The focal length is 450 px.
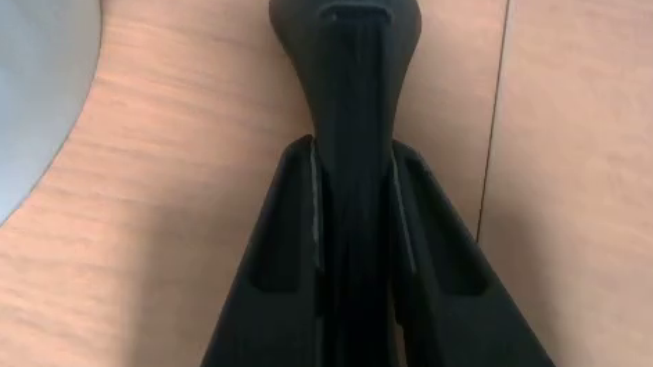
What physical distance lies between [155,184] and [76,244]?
24mm

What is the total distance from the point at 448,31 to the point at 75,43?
11.5cm

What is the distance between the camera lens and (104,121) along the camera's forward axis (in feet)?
0.416

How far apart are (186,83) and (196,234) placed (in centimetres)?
4.6

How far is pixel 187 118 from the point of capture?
128mm

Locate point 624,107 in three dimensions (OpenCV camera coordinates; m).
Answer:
(0.093, -0.024, 0.141)

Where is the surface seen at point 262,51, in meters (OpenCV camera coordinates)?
(-0.020, -0.041, 0.139)

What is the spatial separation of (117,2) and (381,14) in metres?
0.086

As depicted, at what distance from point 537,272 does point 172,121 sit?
0.108m

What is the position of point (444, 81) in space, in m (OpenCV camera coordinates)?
(0.037, -0.032, 0.141)

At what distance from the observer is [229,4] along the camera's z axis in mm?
144

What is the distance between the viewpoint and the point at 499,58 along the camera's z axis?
146 millimetres

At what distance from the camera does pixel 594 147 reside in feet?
0.444

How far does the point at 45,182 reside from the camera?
0.393ft

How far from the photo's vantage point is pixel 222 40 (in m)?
0.139

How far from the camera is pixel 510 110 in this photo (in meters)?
0.138

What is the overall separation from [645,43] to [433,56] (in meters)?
0.074

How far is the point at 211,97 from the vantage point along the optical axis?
132 millimetres
